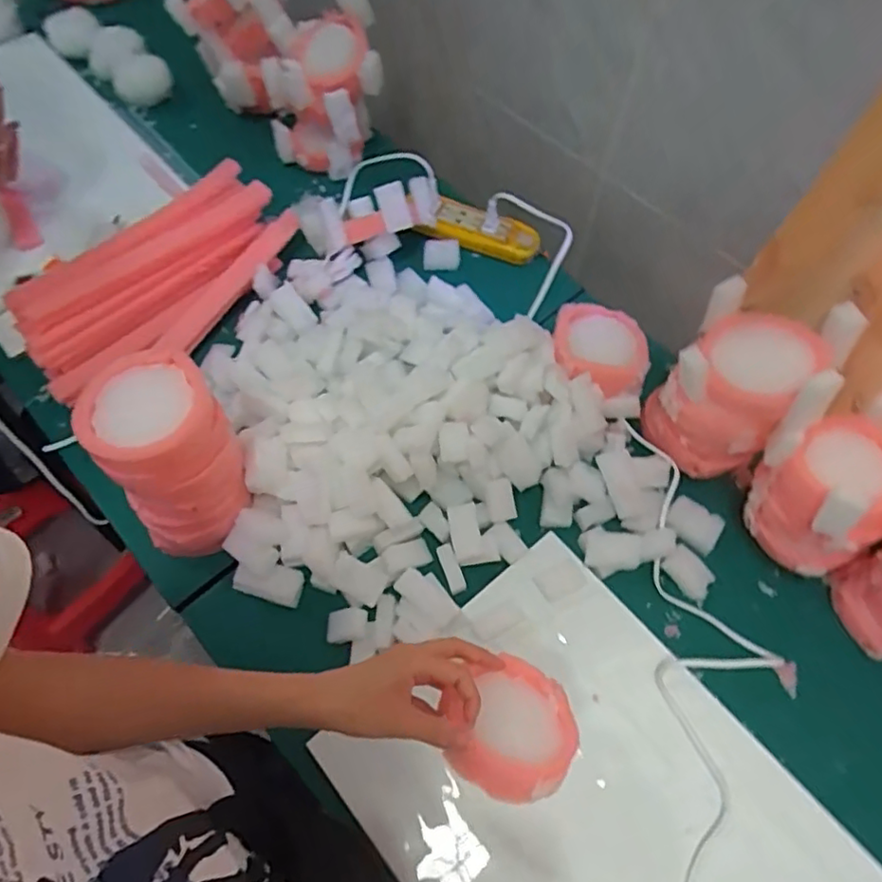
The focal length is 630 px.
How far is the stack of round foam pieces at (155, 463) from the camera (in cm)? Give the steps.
Opposite edges: (93, 378), (220, 549)
True size ~ 18.5 cm
Size in pixels = sqrt((220 - 93)**2 + (549 - 378)**2) = 213 px
Depth = focal length * true size / size in pixels = 630 * 18.5 / 213 = 54.7 cm
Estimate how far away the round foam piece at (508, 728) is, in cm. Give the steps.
Opposite edges: (510, 654), (510, 803)
True size ~ 10.6 cm
Size in pixels = 803 - 654 = 149 px
Depth = focal length * true size / size in pixels = 630 * 10.6 / 149 = 44.8 cm
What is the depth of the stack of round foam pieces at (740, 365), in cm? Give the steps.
Opposite edges: (643, 433), (864, 318)
True size ~ 23.2 cm
Size in pixels = sqrt((864 - 643)**2 + (433 - 318)**2) = 249 px
Depth = focal length * true size / size in pixels = 630 * 23.2 / 249 = 58.7 cm
